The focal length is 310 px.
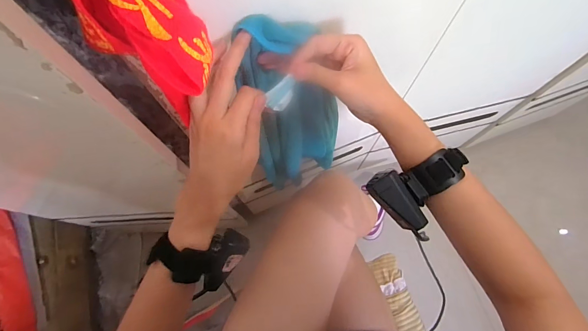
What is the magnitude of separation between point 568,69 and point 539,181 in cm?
67.9

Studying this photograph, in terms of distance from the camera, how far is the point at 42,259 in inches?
33.57

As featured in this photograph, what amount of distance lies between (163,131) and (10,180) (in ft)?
1.884

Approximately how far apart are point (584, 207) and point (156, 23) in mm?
1569

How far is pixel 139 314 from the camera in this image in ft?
1.025

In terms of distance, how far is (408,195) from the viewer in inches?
12.95

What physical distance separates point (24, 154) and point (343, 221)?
0.780 metres

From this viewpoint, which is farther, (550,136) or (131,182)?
(550,136)

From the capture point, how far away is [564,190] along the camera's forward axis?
120.8 centimetres

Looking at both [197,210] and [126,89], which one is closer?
[197,210]

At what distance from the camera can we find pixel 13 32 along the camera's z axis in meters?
0.179

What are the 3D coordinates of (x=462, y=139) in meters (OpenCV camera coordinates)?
(0.588, -0.091, 1.096)

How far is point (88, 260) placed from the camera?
1.043 meters

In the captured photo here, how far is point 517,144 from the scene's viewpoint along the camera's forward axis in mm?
1242

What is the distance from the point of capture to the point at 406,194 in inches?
12.91

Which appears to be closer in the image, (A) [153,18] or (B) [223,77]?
(A) [153,18]

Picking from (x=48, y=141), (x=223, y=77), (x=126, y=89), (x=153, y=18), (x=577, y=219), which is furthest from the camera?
(x=577, y=219)

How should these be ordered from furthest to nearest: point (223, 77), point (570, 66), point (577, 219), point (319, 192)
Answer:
point (577, 219) → point (570, 66) → point (319, 192) → point (223, 77)

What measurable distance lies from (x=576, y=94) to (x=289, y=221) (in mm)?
1098

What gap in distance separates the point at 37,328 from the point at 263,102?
0.862 metres

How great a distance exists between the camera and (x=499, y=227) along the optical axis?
0.300 meters

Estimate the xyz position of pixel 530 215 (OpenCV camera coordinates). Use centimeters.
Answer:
(91.3, 19.5, 121.3)

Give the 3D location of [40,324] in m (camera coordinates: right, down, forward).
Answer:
(-0.611, 0.383, 0.756)
